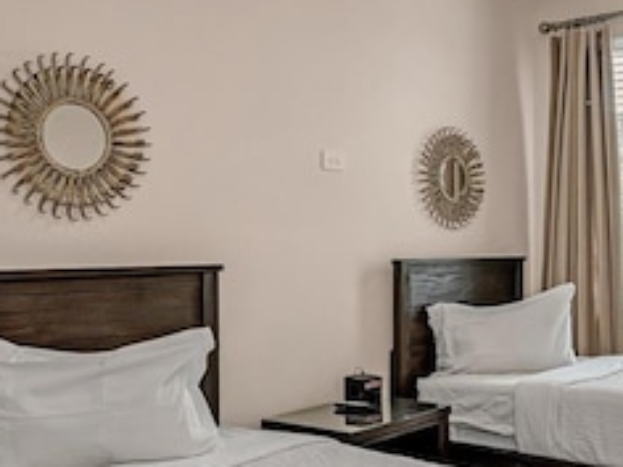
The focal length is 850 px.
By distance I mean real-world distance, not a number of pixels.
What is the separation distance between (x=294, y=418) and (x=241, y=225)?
2.38 feet

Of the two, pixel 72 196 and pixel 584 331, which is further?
pixel 584 331

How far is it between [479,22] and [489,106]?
1.39 ft

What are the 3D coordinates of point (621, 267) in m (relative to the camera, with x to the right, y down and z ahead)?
(1.56, 0.17, 4.07)

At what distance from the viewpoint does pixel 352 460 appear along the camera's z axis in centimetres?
224

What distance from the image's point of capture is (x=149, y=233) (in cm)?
293

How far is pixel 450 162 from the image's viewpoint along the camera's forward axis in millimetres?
4056

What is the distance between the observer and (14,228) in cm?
264

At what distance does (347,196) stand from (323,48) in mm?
602

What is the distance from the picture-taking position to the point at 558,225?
4.35 metres

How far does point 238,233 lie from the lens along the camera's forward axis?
3.20 meters

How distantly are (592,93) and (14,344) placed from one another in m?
3.02

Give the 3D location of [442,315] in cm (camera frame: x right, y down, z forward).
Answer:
(59, 36, 372)

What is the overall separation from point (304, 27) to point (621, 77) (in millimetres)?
1835

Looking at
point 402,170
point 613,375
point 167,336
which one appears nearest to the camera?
point 167,336

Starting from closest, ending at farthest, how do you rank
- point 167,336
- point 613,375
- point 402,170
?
1. point 167,336
2. point 613,375
3. point 402,170

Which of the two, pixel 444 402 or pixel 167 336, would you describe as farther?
pixel 444 402

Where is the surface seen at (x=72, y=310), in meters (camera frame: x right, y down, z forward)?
(-0.67, 0.23, 2.63)

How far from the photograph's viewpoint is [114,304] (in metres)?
2.72

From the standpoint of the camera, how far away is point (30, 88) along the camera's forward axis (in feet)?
8.79

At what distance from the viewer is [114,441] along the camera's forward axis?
2309 mm

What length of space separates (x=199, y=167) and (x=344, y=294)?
86 cm

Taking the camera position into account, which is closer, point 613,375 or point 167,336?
point 167,336
